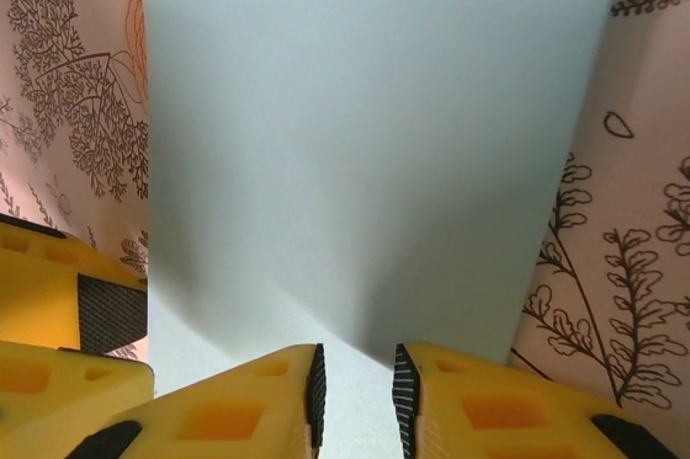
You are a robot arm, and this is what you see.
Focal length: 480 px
Prompt: What forward advance puts the fingertips level with the light-blue paper at (372, 53)?
Response: around 1.3cm

Prompt: how far should the hand go to the side and up or down to be in front of the light-blue paper at (372, 53)
Response: right: 0.1cm; up: 5.7cm

